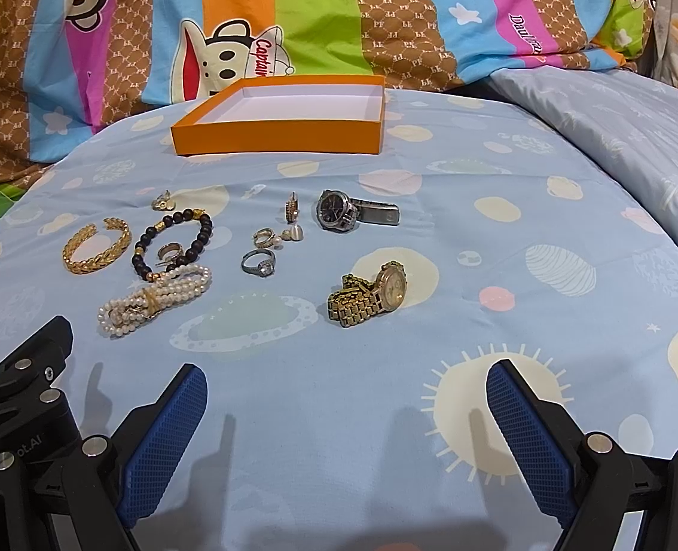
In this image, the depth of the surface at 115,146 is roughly 39.2 centimeters.
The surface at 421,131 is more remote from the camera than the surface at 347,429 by 22.5 centimeters.
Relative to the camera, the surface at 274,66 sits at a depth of 55.9 centimeters.
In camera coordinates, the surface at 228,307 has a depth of 19.0 centimeters.
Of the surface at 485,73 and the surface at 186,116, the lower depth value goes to the surface at 186,116.
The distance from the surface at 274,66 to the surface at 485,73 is 35.5 centimeters.
